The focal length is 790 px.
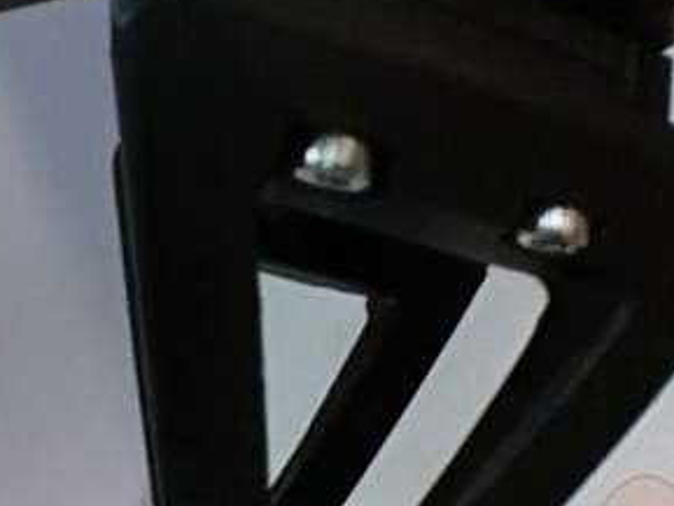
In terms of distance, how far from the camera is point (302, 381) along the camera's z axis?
0.637 metres

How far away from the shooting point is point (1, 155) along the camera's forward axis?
0.603m

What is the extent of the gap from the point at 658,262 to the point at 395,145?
2.7cm

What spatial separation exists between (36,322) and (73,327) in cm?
3.5

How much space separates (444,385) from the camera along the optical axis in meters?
0.541

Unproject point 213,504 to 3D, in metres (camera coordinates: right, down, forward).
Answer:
(-0.010, 0.022, 0.067)

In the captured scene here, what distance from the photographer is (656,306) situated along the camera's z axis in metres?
0.069

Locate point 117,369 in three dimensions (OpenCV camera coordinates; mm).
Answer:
(-190, 103, 672)

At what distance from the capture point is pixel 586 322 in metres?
0.074

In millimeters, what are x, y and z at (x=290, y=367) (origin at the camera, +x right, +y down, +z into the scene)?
(-38, 95, 655)

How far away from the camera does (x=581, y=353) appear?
7.4cm

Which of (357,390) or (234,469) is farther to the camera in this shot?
(357,390)

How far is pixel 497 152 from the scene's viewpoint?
0.063 meters

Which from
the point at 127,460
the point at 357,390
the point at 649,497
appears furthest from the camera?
the point at 127,460

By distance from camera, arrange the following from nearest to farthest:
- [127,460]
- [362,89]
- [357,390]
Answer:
1. [362,89]
2. [357,390]
3. [127,460]

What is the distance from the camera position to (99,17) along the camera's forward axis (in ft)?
2.217

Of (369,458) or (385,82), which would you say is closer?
(385,82)

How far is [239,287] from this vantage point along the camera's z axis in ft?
0.204

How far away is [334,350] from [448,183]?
0.573 m

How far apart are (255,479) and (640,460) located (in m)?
0.408

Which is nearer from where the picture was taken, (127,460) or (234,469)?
(234,469)

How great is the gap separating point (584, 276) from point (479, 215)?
0.012 meters

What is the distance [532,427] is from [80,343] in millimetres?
621
